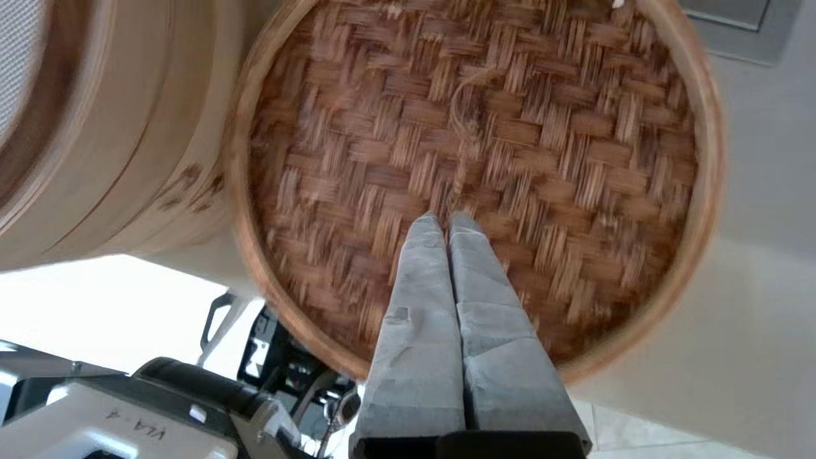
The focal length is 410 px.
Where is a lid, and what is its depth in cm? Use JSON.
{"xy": [542, 147], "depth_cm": 22.3}
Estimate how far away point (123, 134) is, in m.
0.18
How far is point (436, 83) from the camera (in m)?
0.23
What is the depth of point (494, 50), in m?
0.23
